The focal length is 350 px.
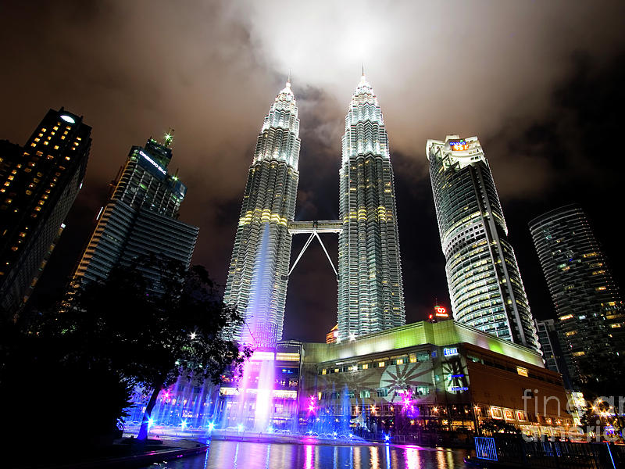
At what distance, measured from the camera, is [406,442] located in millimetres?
44942

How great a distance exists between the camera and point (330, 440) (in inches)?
1622

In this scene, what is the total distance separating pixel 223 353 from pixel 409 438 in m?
30.5

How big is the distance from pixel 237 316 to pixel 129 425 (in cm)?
2837

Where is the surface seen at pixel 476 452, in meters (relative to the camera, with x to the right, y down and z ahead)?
(11.26, 14.96, 23.50)

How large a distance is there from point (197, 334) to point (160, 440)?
7.54 m

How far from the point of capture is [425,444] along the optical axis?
43870mm

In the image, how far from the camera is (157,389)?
24.9m

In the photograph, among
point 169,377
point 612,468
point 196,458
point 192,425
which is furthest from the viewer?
point 192,425

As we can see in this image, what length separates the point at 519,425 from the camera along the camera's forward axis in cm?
7924

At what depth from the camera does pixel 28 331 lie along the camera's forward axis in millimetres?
26352

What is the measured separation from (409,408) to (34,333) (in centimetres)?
7481

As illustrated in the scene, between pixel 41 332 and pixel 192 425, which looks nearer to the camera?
pixel 41 332

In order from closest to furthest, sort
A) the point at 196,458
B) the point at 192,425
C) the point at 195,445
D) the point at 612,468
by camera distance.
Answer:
the point at 612,468
the point at 196,458
the point at 195,445
the point at 192,425

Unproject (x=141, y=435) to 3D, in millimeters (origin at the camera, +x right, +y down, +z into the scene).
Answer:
(-10477, 12405, 21177)

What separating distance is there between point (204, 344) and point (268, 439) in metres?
16.4

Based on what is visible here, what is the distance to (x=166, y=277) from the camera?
91.9 feet

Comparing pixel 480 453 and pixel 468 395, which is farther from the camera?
pixel 468 395

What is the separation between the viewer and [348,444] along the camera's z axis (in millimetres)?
35762

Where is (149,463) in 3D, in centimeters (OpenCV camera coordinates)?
(-764, 1084, 1625)

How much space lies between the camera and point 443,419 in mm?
71873

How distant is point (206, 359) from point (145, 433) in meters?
7.94
